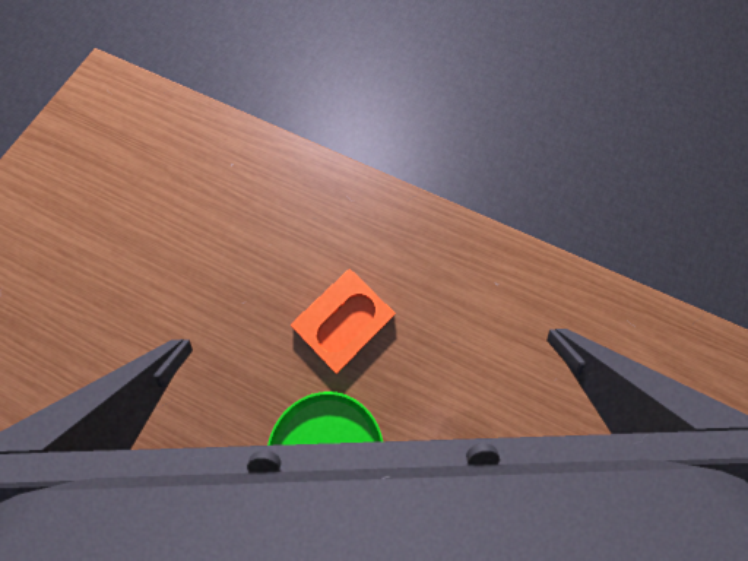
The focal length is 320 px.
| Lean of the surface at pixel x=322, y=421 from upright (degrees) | 90 |
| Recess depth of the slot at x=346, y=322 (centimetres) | 1 |
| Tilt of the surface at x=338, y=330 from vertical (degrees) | 90 |
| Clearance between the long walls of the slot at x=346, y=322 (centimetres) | 4 |
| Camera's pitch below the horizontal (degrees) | 77 |
